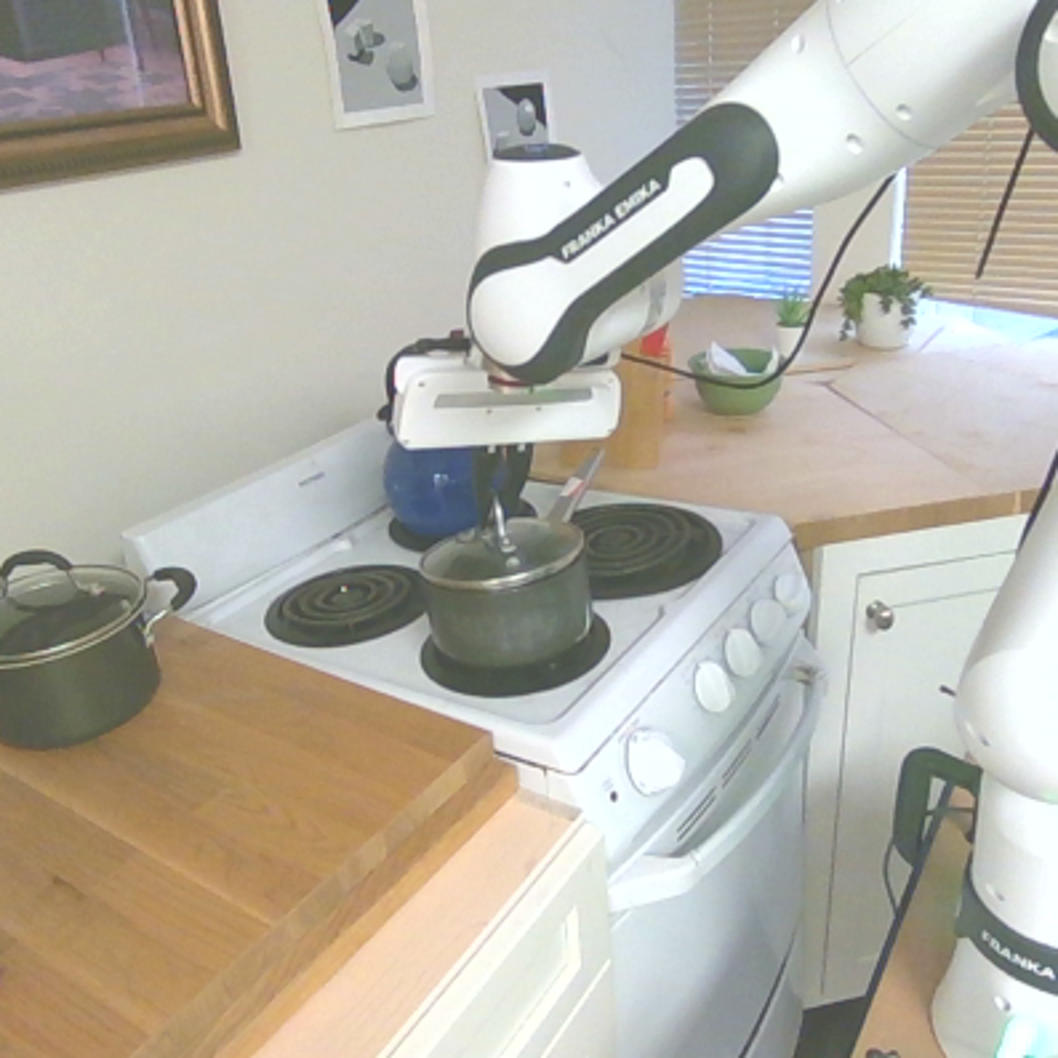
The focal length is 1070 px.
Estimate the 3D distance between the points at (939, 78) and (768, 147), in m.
0.092
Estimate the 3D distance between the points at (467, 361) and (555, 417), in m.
0.098
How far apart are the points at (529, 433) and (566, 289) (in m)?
0.254
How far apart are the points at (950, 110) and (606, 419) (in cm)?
42.3
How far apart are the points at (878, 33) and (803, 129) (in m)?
0.061
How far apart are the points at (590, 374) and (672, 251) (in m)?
0.263
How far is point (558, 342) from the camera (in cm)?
71.2
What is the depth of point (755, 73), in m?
0.614
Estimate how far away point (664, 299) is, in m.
0.783
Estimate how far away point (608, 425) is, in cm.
94.9
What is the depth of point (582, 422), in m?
0.942
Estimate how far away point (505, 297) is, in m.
0.715
